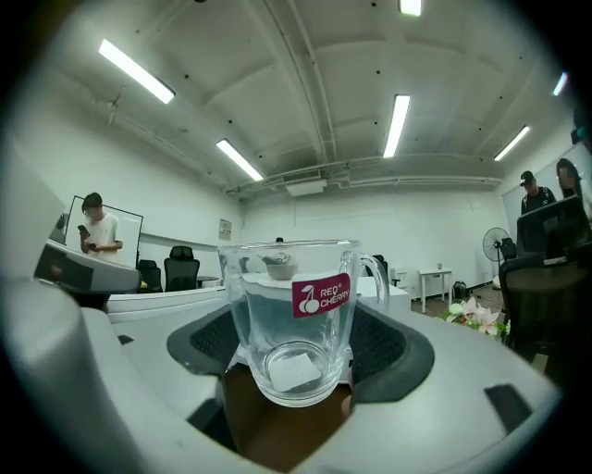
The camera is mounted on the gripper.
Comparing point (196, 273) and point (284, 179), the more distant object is point (284, 179).
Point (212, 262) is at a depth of 11.3 feet.
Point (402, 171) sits 9.9 feet from the camera.
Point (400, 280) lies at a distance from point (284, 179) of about 11.4 feet.
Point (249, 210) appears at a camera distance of 15.2 feet.
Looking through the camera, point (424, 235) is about 8.9 feet away.
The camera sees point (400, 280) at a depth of 8.0 feet.
